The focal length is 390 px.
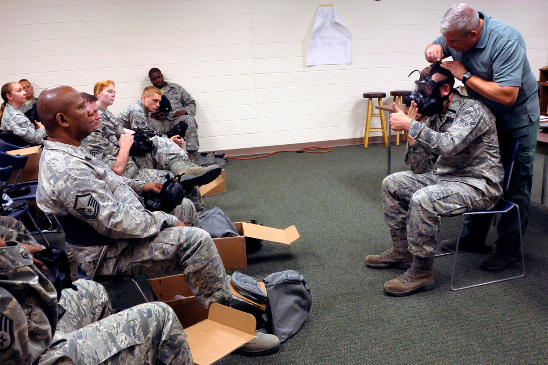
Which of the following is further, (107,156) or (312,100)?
(312,100)

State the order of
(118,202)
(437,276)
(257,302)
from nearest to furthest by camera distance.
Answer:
(118,202)
(257,302)
(437,276)

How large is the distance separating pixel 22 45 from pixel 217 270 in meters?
4.80

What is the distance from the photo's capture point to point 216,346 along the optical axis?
158 cm

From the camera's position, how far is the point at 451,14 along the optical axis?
2.13 meters

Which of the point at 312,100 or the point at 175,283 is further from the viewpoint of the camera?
the point at 312,100

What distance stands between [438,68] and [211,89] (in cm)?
382

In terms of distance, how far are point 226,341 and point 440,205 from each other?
4.25 feet

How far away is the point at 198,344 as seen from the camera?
5.20 ft

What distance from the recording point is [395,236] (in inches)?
96.3

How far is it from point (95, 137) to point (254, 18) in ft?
11.1

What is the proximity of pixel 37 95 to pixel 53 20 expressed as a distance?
38.0 inches

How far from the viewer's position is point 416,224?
2.12 m

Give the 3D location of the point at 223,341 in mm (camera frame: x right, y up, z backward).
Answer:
(-206, -653, -1613)

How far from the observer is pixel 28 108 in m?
4.88

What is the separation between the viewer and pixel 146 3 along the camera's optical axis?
511 centimetres

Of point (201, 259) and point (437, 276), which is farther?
point (437, 276)

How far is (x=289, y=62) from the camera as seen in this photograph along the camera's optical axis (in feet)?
18.6

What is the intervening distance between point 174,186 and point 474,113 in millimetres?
1670

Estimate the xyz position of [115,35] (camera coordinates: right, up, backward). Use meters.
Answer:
(-2.07, 1.92, -5.14)

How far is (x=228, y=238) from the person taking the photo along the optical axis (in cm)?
232

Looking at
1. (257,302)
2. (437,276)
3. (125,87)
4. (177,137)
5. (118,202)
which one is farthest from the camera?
(125,87)

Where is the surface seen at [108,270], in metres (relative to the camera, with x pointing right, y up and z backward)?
(-0.73, -0.39, -1.73)
